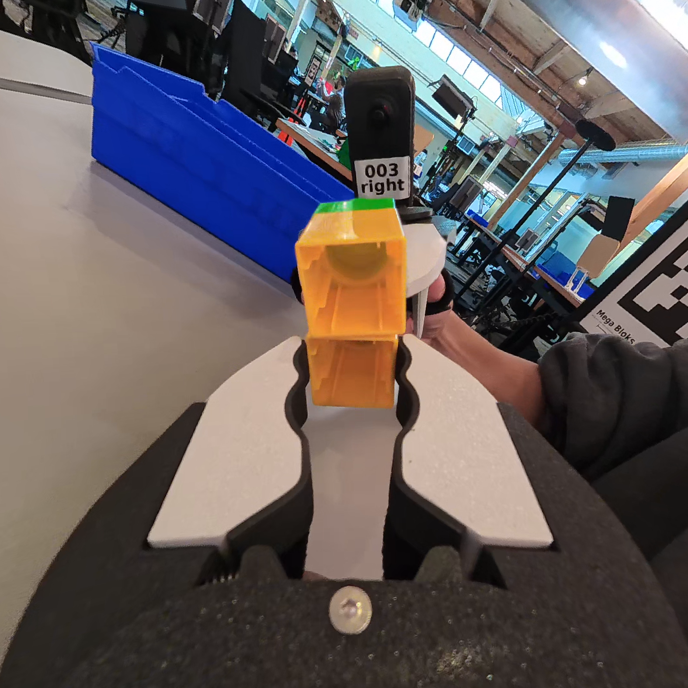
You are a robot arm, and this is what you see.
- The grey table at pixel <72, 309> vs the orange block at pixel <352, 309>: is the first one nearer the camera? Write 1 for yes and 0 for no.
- 0
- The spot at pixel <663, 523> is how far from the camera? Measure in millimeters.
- Estimated at 307 mm.
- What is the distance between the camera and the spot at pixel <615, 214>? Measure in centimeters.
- I'd estimate 211.7 cm.
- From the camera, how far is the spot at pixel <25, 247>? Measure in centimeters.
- It's roughly 25.8 cm from the lens.
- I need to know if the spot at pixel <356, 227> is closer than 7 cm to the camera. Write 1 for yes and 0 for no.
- 0
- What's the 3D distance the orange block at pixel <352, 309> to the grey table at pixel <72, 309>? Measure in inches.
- Close to 8.5 in.
